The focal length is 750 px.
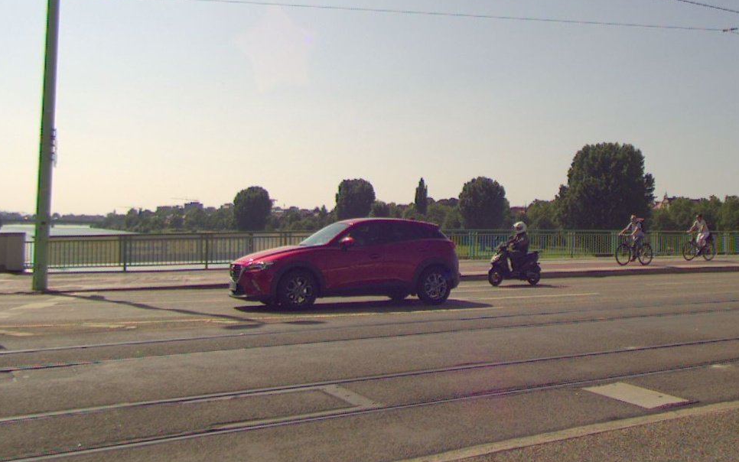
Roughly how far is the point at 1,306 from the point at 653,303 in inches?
418

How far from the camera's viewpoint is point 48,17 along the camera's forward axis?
1787cm

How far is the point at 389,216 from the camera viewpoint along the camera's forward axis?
13.5m

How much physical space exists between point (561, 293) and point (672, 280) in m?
4.67

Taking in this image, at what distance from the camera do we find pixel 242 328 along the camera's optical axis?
926 centimetres

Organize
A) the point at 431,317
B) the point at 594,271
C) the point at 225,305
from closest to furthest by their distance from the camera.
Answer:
the point at 431,317, the point at 225,305, the point at 594,271

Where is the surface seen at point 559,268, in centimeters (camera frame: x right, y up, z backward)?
(565, -105, -2215)

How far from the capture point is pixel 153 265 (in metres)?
22.3

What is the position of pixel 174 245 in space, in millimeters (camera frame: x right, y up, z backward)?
(-5847, -409, -23075)

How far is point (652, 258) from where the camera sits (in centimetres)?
2410

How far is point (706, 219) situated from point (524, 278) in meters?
14.8

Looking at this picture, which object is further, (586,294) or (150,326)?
(586,294)

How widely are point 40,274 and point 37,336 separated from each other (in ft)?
32.3

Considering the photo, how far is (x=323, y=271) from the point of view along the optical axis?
12810 mm

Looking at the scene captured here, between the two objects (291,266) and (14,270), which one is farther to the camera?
(14,270)

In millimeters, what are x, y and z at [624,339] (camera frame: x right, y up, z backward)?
(2919, -1194, -8524)

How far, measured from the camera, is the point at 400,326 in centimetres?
939

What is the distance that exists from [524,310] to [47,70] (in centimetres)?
1288

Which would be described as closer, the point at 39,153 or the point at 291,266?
the point at 291,266

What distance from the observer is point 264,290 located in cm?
1247

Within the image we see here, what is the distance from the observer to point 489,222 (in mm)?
27464

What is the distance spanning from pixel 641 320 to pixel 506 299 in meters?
3.23

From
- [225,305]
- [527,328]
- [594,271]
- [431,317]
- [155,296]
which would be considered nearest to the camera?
[527,328]
